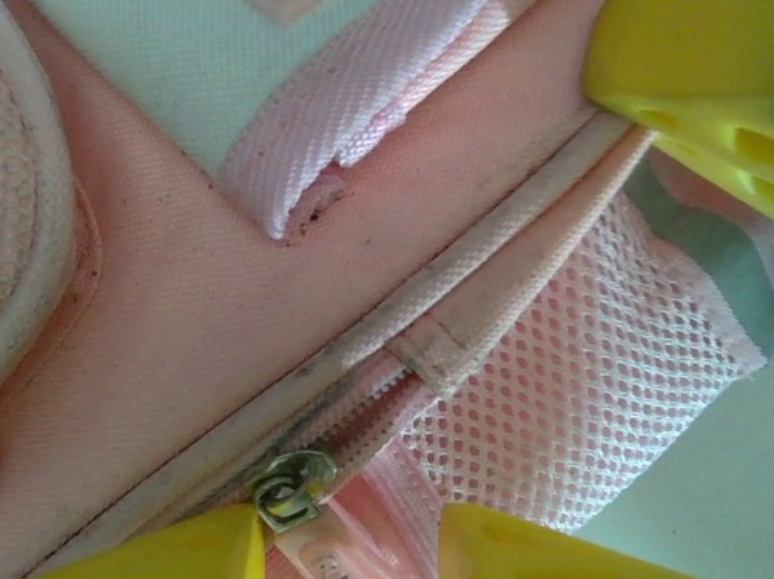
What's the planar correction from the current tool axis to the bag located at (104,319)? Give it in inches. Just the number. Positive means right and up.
-1.4, +1.3
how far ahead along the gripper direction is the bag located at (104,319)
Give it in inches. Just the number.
0.4
